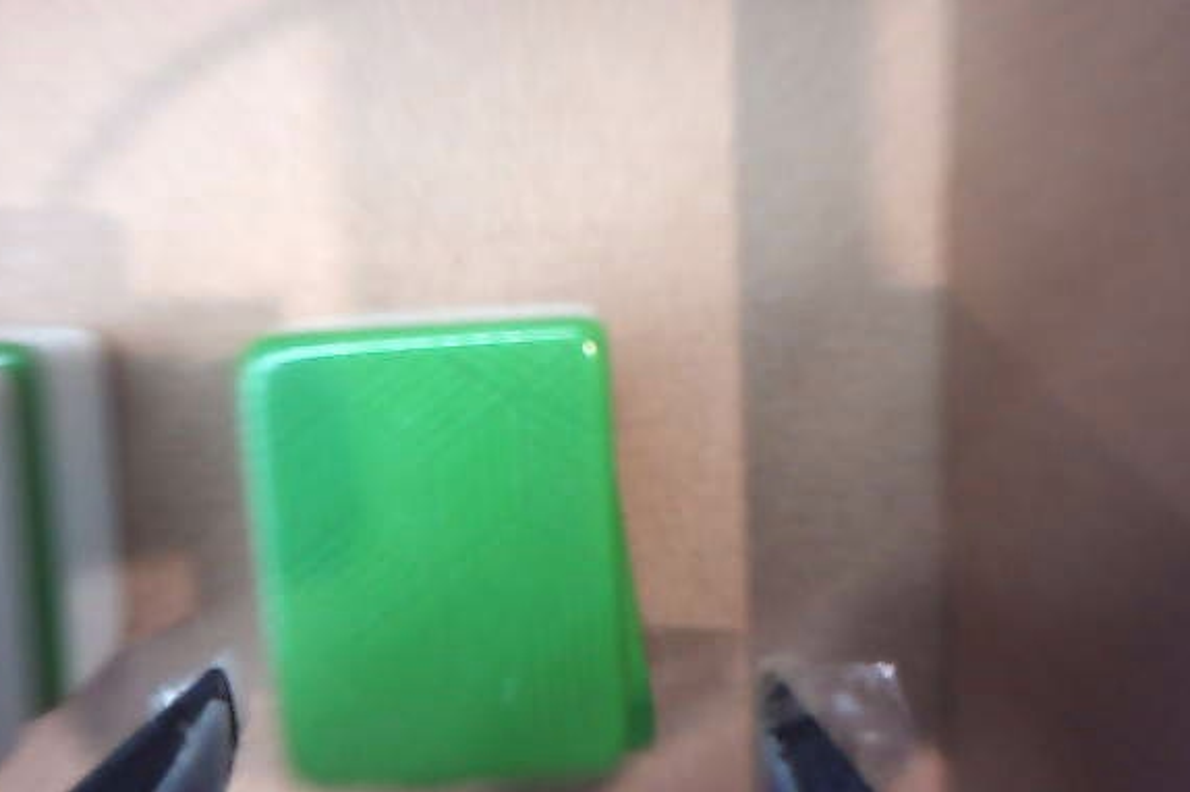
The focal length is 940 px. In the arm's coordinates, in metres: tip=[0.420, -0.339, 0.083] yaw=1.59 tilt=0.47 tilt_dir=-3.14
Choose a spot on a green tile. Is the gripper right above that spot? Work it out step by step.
Green tile: pixel (444, 546)
Where the gripper would land: (491, 709)
Gap right in the image ≈ -0.004 m
Gap up in the image ≈ 0.021 m
Image right, in the arm's axes = (cos(yaw), sin(yaw)) = (cos(1.59), sin(1.59)) = (-0.019, 1.000)
Image up, in the arm's axes = (-sin(yaw), cos(yaw)) = (-1.000, -0.019)
Move = gap right × image right + gap up × image up = -0.004 × (-0.019, 1.000) + 0.021 × (-1.000, -0.019) = (-0.021, -0.004) m
Goal = tip + move = (0.420, -0.339) + (-0.021, -0.004) = (0.399, -0.343) m
Distance to move = √((-0.021)² + (-0.004)²) = 0.021 m
Lined up (within 0.02 m)? 0.021 ≥ 0.02, so no
